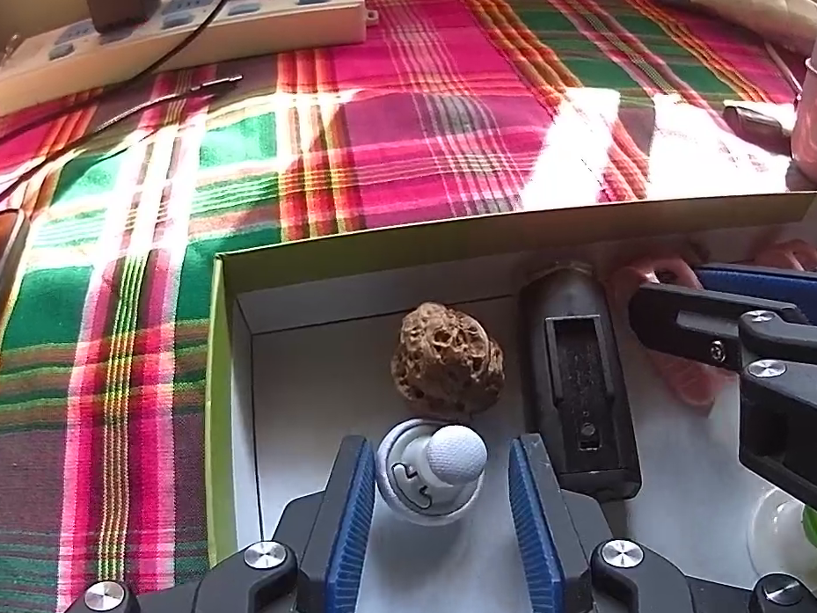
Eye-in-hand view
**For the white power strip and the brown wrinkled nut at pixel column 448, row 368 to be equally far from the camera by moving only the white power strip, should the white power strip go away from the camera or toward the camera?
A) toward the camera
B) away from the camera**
A) toward the camera

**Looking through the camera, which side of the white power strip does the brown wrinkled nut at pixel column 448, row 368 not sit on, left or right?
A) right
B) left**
B) left

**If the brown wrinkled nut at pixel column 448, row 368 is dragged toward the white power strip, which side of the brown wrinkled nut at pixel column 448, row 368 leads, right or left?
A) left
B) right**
A) left

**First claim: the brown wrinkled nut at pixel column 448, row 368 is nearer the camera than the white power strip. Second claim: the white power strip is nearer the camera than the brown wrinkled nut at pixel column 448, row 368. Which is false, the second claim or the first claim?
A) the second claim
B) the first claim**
A) the second claim

